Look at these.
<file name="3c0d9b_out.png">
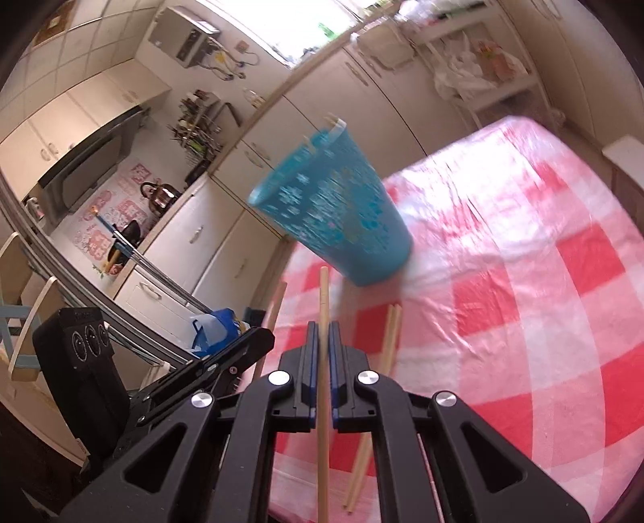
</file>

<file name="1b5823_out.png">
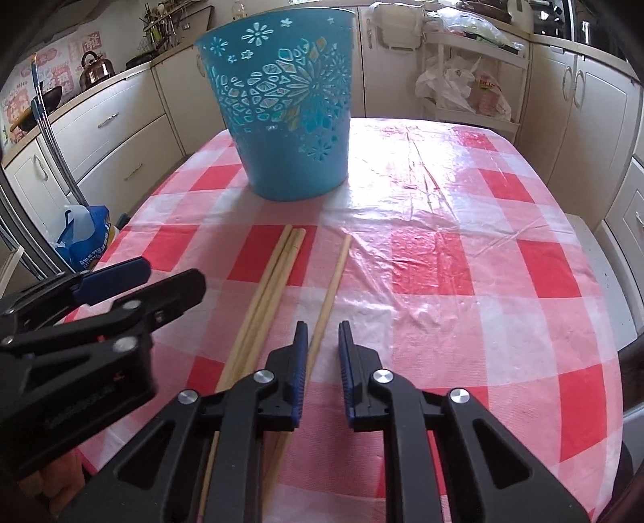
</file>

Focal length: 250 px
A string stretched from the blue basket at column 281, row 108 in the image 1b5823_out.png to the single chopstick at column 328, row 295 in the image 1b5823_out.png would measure 0.130m.
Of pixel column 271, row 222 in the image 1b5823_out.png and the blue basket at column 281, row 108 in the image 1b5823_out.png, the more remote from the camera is pixel column 271, row 222 in the image 1b5823_out.png.
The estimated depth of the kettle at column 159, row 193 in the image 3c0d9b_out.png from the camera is 1.376m.
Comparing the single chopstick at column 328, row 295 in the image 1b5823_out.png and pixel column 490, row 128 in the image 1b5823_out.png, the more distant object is pixel column 490, row 128 in the image 1b5823_out.png.
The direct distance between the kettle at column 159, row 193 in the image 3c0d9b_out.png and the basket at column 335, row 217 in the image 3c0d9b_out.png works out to 1.691m.
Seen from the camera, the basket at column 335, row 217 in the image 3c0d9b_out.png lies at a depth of 0.222m.
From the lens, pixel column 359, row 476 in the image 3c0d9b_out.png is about 0.142m away.
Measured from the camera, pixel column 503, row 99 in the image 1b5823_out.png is 0.583m away.
